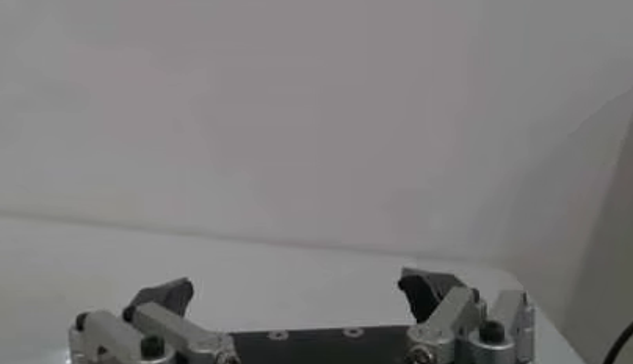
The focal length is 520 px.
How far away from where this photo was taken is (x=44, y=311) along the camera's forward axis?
15.28 inches

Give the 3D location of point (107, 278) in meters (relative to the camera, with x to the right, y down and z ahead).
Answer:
(-0.188, 0.086, 0.450)

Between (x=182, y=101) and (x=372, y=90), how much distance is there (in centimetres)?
19.3

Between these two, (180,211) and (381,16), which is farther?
(180,211)

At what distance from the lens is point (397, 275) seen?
0.525 m

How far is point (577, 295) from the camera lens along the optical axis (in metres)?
0.581

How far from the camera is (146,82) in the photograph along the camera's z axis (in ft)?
1.687

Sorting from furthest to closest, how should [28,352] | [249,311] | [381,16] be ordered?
[381,16] → [249,311] → [28,352]

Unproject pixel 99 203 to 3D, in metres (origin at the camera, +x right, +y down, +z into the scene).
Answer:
(-0.243, 0.024, 0.558)

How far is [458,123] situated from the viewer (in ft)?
1.721

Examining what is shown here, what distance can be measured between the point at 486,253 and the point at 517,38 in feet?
0.732

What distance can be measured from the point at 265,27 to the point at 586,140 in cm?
33.4

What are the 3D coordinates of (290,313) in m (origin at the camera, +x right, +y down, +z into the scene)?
(-0.023, 0.109, 0.434)

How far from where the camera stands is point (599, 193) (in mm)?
546

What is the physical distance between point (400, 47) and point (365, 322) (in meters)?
0.256

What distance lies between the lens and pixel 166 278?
1.517ft

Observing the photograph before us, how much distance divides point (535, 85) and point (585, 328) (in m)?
0.270

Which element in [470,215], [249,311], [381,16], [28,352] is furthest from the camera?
[470,215]

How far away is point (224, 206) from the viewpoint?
1.829 ft

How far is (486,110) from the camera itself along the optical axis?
520 millimetres

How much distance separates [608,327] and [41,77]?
2.122ft

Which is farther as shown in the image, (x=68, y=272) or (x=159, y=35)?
(x=159, y=35)

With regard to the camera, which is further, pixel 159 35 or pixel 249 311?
pixel 159 35
